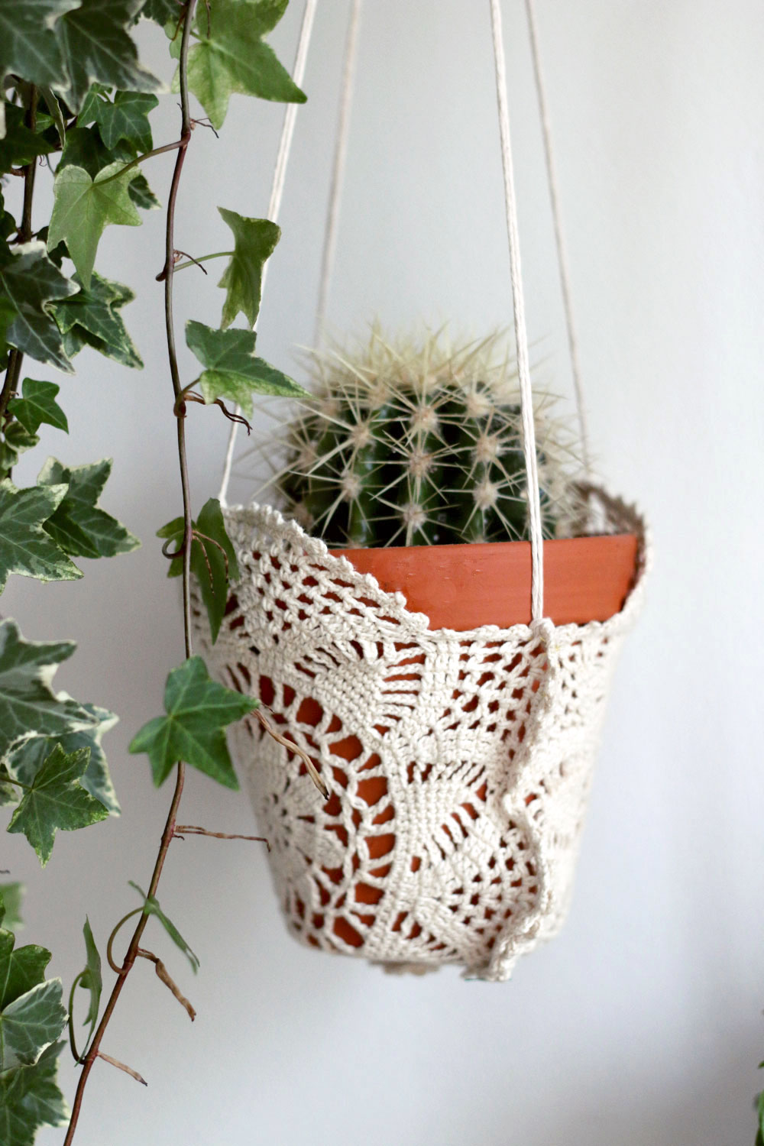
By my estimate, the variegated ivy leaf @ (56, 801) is 325 mm from the camera.
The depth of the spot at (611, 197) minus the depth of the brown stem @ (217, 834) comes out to 211 mm.
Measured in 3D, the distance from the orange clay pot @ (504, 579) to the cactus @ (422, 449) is 53 mm.
